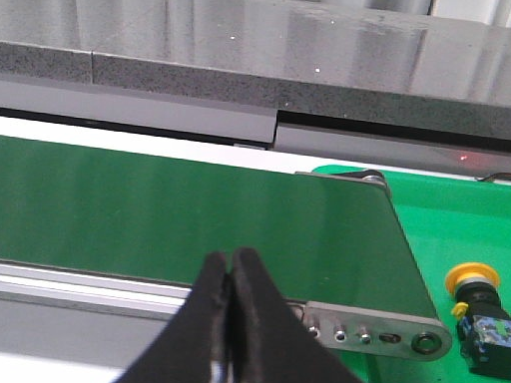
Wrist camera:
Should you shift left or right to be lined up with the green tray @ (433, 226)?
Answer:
Looks like right.
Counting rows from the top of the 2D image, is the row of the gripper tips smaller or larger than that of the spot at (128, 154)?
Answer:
The row number is larger for the gripper tips.
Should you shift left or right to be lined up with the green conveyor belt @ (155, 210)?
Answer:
Looks like left.
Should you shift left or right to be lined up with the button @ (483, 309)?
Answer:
Looks like right.
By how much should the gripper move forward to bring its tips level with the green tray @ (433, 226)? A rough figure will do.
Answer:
About 34 cm.
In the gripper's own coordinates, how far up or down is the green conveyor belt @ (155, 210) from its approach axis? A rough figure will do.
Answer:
Shift 9 cm down.
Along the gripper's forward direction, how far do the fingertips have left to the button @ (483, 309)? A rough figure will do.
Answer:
About 18 cm along the axis.
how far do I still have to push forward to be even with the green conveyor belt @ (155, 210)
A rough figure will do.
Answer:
Approximately 21 cm.
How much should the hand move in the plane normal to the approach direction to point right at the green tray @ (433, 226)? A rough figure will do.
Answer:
Shift 20 cm right and 17 cm down.
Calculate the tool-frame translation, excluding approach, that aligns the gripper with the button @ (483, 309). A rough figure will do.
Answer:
Shift 17 cm right and 15 cm down.
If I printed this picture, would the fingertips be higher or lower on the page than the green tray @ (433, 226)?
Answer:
The fingertips are lower in the picture.
